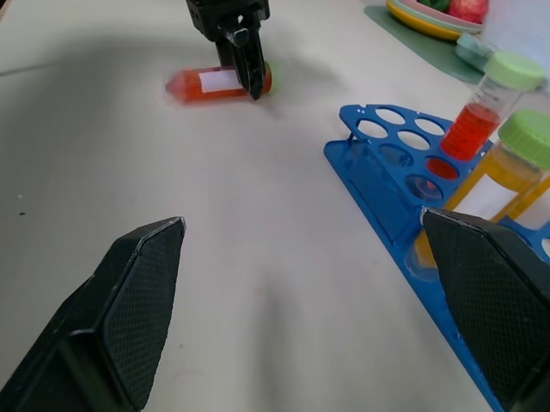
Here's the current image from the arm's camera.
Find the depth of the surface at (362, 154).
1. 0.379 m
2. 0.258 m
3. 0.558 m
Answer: 2
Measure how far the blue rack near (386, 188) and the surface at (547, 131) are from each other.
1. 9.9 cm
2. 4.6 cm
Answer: 1
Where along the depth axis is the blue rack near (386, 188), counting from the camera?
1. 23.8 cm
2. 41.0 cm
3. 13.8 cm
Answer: 1
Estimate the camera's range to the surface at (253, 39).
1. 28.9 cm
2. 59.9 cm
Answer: 1
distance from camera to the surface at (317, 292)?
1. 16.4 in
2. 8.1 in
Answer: 2
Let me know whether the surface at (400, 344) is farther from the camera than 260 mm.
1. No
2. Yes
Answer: 1
